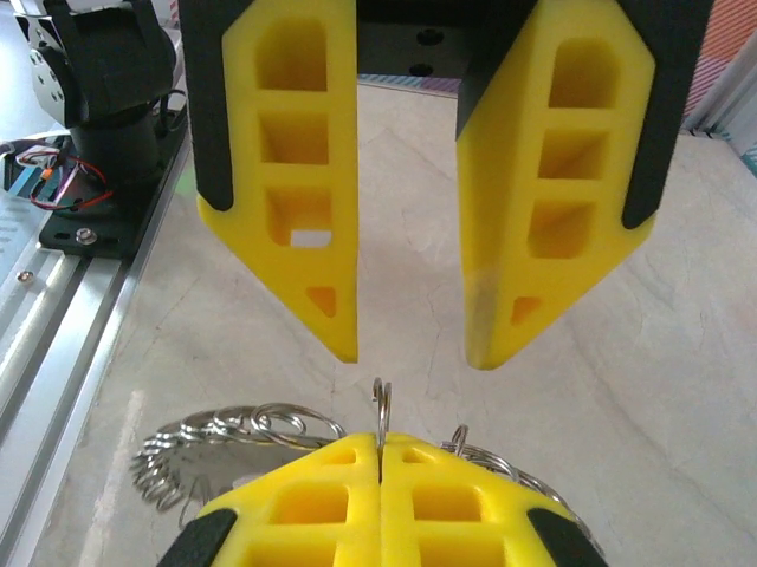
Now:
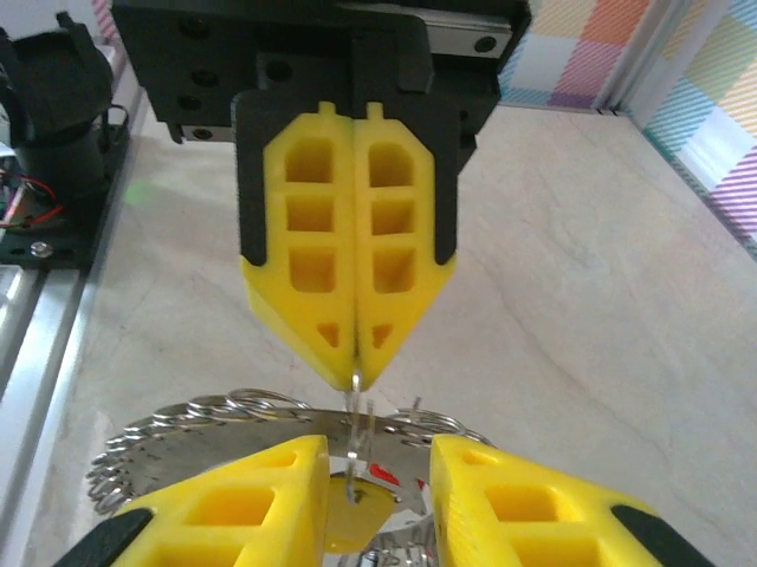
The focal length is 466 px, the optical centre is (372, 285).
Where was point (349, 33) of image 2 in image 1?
moved
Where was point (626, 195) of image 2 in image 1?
[721, 230]
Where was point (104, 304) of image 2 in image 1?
[142, 300]
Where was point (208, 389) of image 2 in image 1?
[240, 403]
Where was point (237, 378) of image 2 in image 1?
[272, 399]
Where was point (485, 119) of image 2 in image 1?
moved
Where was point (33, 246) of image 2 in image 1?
[78, 232]
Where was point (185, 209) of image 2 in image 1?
hidden
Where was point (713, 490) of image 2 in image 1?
out of view
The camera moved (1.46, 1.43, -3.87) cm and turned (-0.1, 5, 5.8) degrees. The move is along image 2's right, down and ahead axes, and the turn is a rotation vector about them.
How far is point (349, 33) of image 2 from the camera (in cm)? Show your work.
Match in image 1: it moved, so can't triangulate
Depth ≈ 10.9 cm
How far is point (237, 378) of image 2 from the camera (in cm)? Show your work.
Match in image 1: (272, 399)
Lens distortion: small
Without the rotation = (272, 399) rotated by (0.1, -5, -5.8) degrees = (241, 412)
Shift in y = 412 - 378 = 34 px
Pixels from centre = 412 - 285 = 127 px
Depth = (focal length · move down - pixels from centre · move ahead) / shift = (466 · 1.43 - 127 · (-3.87)) / 34 = (666.38 - (-491.49)) / 34 = 1157.87 / 34 = 34.1 cm
